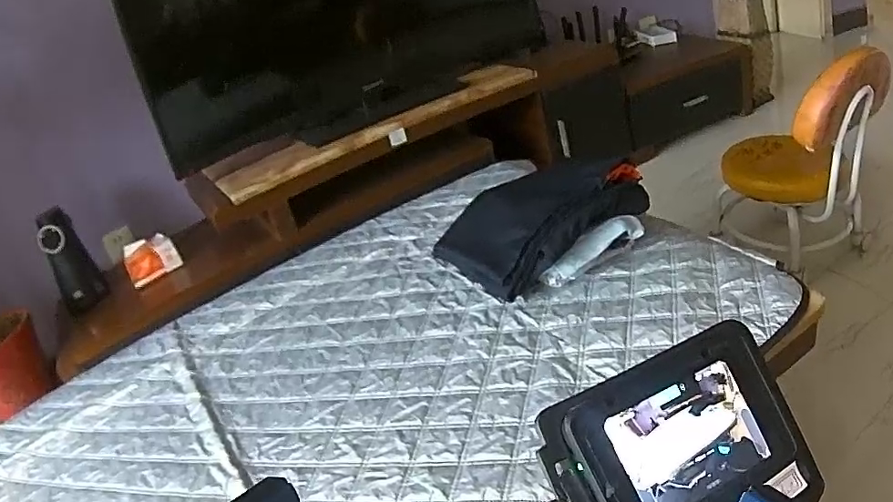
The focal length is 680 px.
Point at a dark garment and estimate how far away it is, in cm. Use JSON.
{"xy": [517, 226], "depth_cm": 82.4}
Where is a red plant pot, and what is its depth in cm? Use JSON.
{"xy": [5, 378], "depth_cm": 115.7}
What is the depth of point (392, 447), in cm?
66.0
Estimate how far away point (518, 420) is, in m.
0.663
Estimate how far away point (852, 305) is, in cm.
132.3
